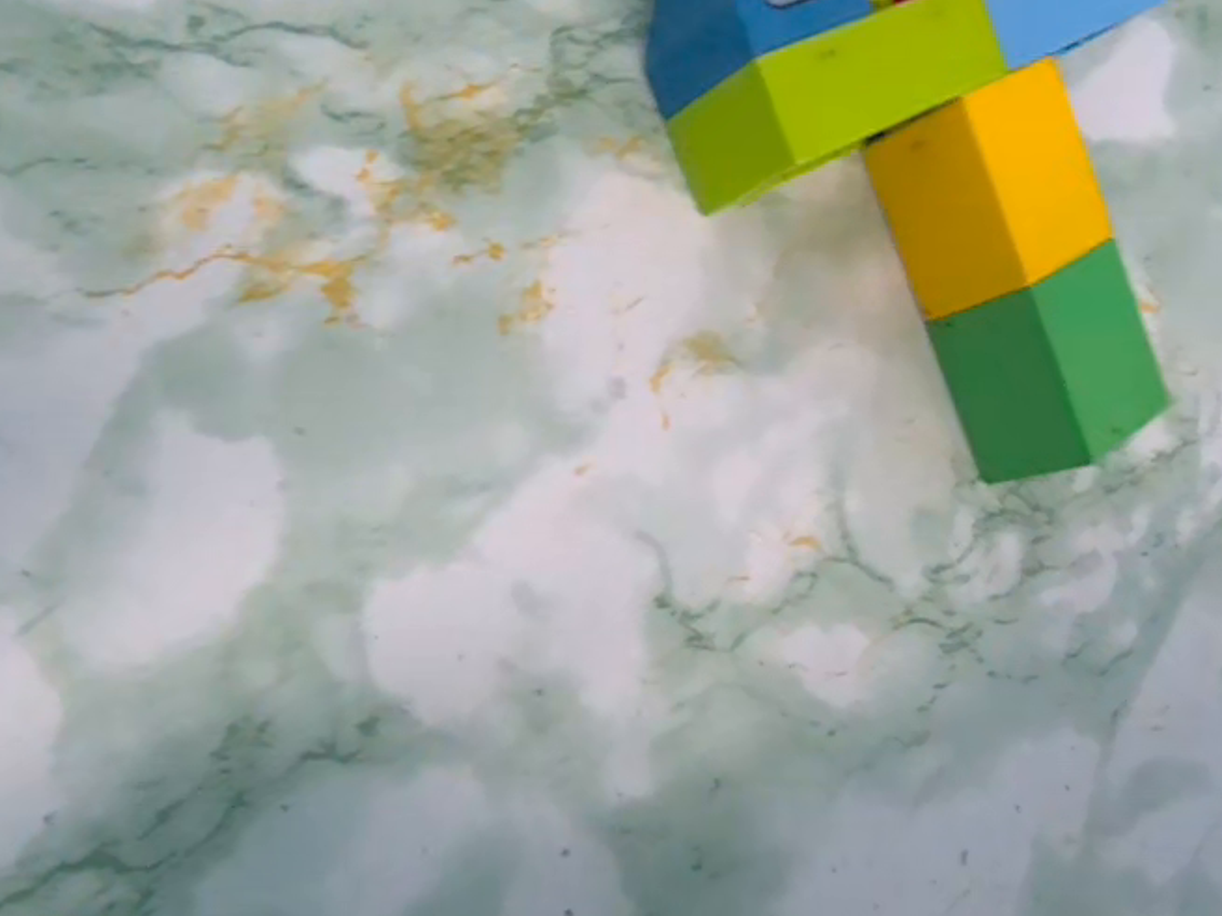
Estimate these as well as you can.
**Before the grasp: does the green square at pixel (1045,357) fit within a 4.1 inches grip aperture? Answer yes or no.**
Yes

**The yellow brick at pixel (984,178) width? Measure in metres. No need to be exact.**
Best guess: 0.04 metres.

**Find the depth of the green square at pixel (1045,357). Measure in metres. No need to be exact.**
I'd estimate 0.26 metres.

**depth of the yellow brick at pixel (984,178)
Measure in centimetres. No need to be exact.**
I'd say 26 centimetres.

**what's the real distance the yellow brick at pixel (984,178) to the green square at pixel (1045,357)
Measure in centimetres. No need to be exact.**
Close to 4 centimetres.

